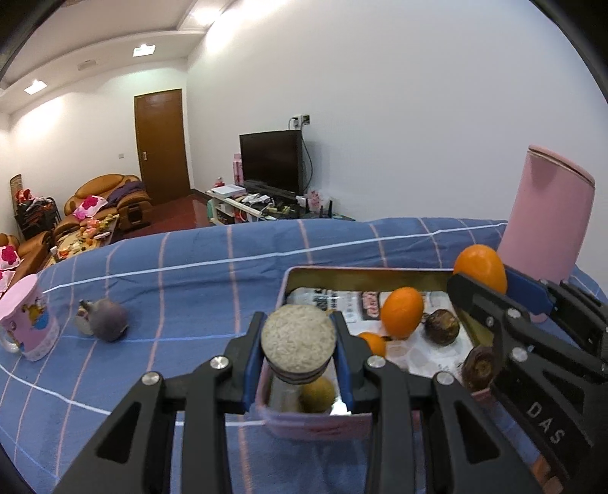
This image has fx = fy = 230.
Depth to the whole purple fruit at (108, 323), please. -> It's roughly 0.177 m from the lens.
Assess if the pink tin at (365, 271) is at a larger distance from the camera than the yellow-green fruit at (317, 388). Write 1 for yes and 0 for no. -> 1
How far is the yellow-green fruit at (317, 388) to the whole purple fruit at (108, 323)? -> Approximately 0.215 m.
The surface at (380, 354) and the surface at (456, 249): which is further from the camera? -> The surface at (456, 249) is further.
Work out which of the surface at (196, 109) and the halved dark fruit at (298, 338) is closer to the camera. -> The halved dark fruit at (298, 338) is closer.
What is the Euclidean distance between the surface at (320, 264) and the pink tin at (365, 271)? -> Close to 0.058 m.
